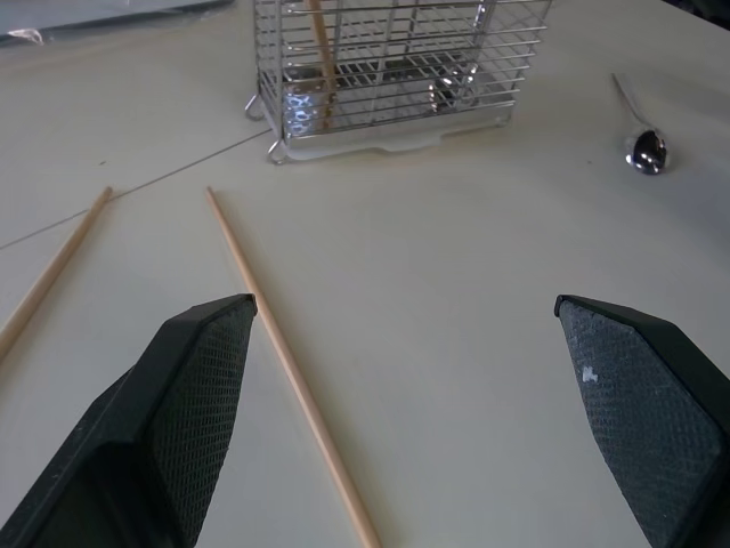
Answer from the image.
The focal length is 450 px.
Need to know the nearer one: the spot at pixel (457, 155) or the spot at pixel (688, 473). Answer in a sentence.
Of the spot at pixel (688, 473) and the spot at pixel (457, 155), the one nearer the lens is the spot at pixel (688, 473).

Compute the depth of the spot at pixel (411, 135) in camera coordinates. Answer in a sentence.
Measured from the camera, the spot at pixel (411, 135) is 36.1 centimetres away.

The spot at pixel (583, 312) is how far from the camera? Answer in a sentence.
The spot at pixel (583, 312) lies at roughly 9.1 centimetres from the camera.

Depth estimate for the spot at pixel (331, 130), please. Answer in a sentence.
The spot at pixel (331, 130) has a depth from the camera of 33.6 centimetres.

What's the depth to the spot at pixel (142, 373)? Answer in a sentence.
Judging by eye, the spot at pixel (142, 373) is 6.6 centimetres from the camera.

Checking: how far is the spot at pixel (316, 319) from my camera right now? Answer in a sentence.
The camera sees the spot at pixel (316, 319) at a depth of 25.1 centimetres.

